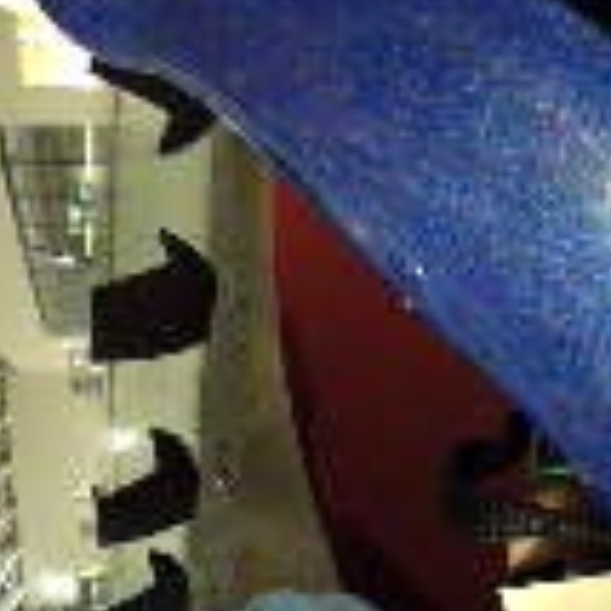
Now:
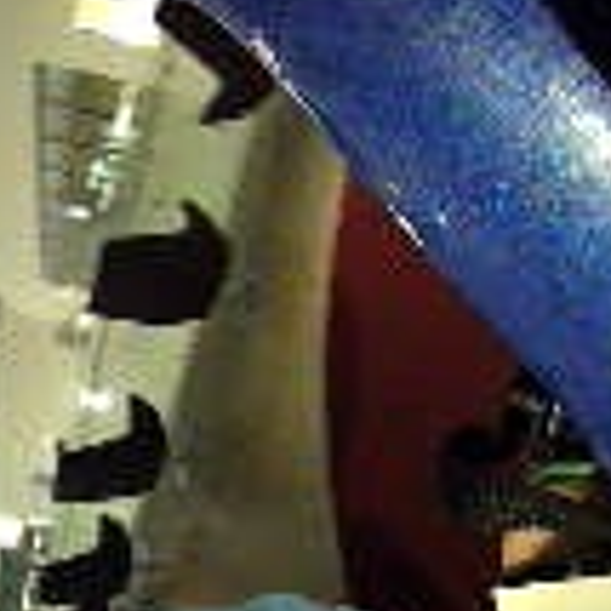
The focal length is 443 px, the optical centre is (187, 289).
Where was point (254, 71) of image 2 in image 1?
[197, 98]
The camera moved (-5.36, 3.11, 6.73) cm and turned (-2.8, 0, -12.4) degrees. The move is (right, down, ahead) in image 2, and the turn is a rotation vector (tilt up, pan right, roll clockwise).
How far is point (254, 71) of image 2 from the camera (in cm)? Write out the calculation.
In image 1: (197, 98)
Lens distortion: too large to triangulate
Depth ≈ 199.8 cm
